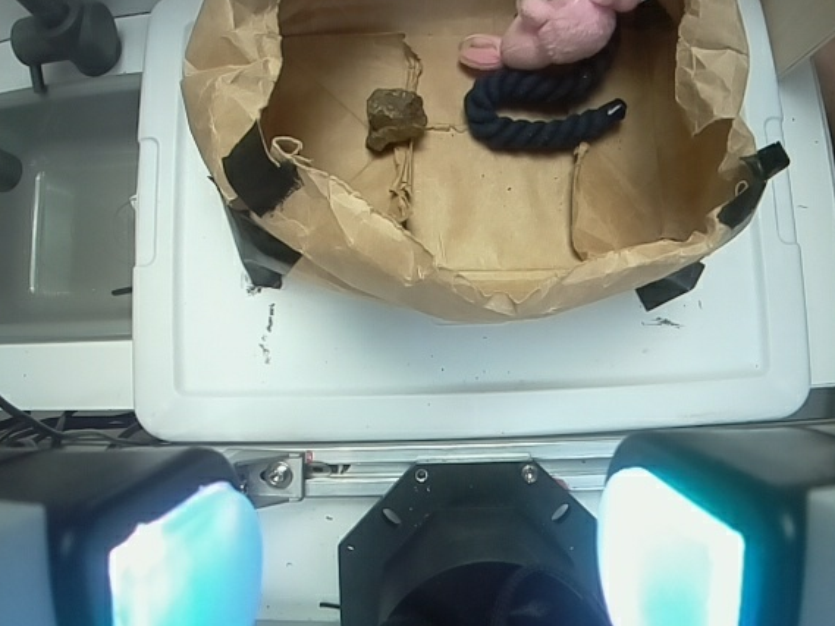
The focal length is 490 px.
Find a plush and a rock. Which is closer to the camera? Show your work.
Plush: at (565, 28), depth ≈ 24.1 cm
Rock: at (395, 109), depth ≈ 27.0 cm
Depths: 24.1 < 27.0
Closer to the camera: plush
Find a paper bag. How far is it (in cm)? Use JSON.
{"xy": [451, 227], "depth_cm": 29.1}
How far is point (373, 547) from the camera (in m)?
0.265
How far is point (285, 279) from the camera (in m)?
0.292
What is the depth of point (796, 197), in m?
0.292
